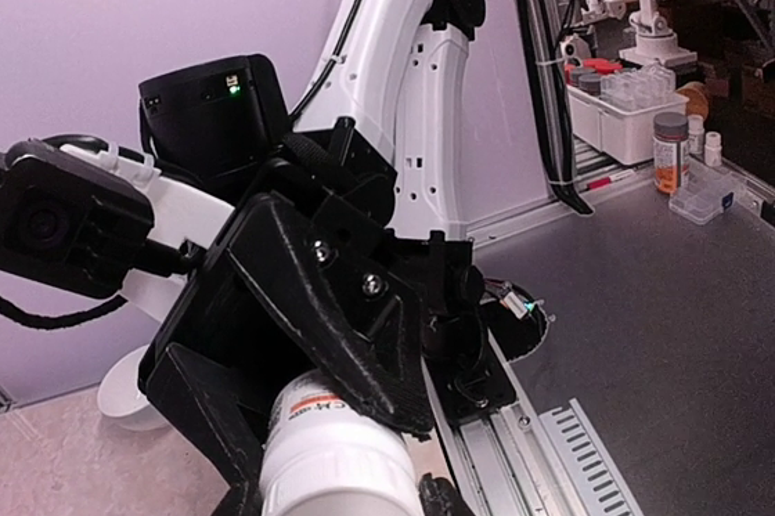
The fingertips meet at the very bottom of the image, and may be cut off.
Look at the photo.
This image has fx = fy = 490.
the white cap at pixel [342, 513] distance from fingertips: 2.7 cm.
